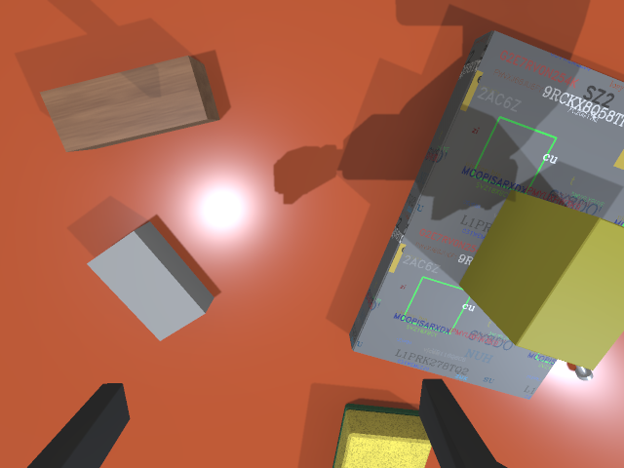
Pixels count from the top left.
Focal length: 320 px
What's the distance to the block near (153, 281) from the camera position, in metres?
roughly 0.233 m
Is the sponge near (381, 438) further away from the camera than the book near (461, 191)?
yep
Now determine: the bolt near (583, 373) or pixel (308, 37), which is farther from the camera?
the bolt near (583, 373)
What's the distance to pixel (521, 73) from the camera position, in metres?
roughly 0.193 m
pixel (444, 314) further than 0.6 m from cam
nope
What's the camera depth reading for pixel (205, 66), in metres?
roughly 0.211 m
How far is pixel (126, 267) from me, looking through this camera, in metres?
roughly 0.230 m
